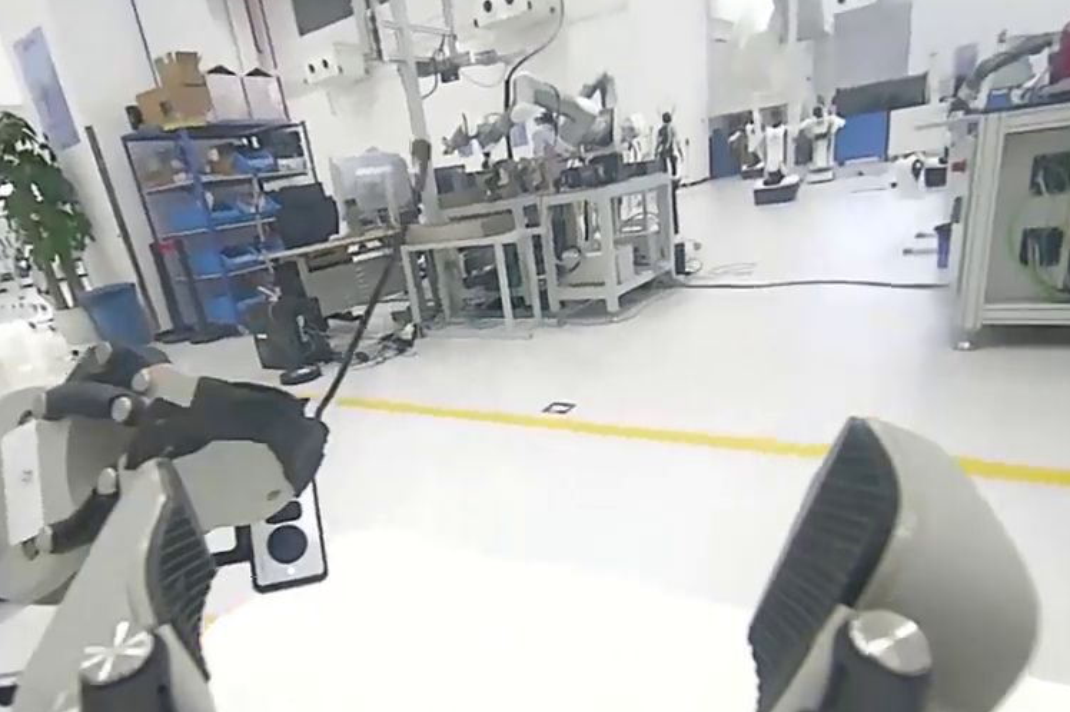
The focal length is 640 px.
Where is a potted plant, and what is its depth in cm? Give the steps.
Pixel: (10, 153)
Endpoints: (10, 223), (73, 187)
Apparent size = sqrt((73 - 10)**2 + (223 - 187)**2) = 73 px
True size ~ 53.8 cm
Distance from the camera = focal length * true size / apparent size = 640 * 53.8 / 73 = 471.7 cm
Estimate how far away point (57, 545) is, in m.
0.197
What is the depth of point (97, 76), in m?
4.516
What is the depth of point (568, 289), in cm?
407.2
